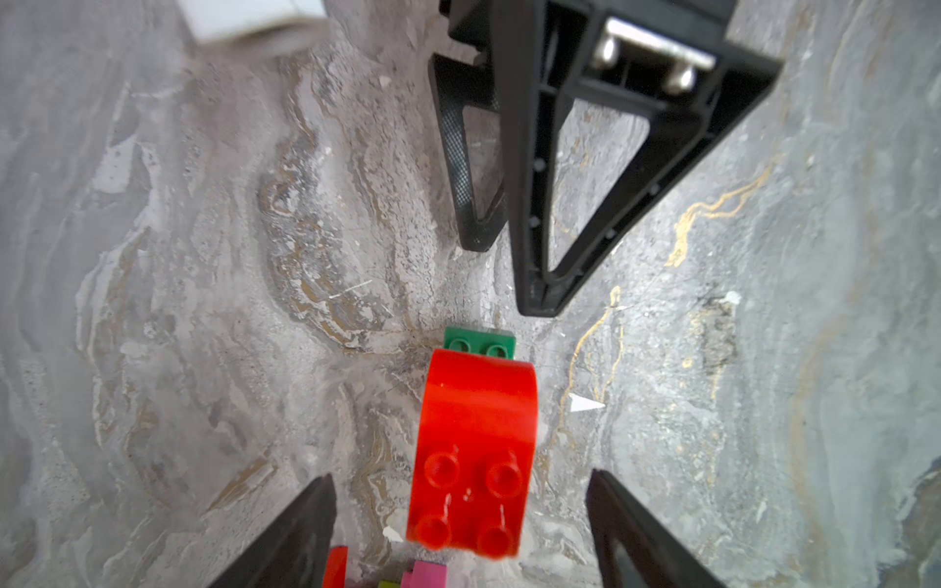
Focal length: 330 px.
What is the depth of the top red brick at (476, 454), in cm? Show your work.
Actual size ≈ 3.2 cm
Endpoints: (417, 445), (532, 464)
Apparent size = sqrt((532 - 417)^2 + (464 - 445)^2) = 117 px
Depth = focal length * actual size / apparent size = 330 * 3.2 / 117 = 9.0 cm
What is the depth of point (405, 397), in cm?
18.8
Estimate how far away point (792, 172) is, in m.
0.170
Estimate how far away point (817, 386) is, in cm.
17.5
